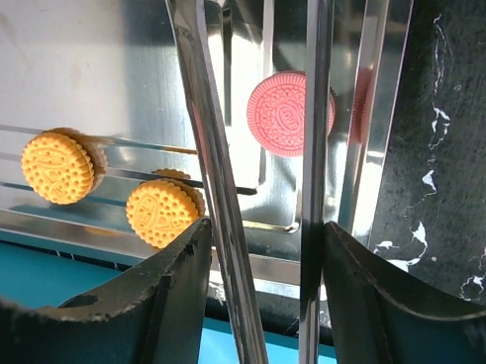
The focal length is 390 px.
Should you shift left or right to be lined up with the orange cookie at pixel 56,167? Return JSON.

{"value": "left"}

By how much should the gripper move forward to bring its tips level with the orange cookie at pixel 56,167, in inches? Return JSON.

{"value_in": 3.2}

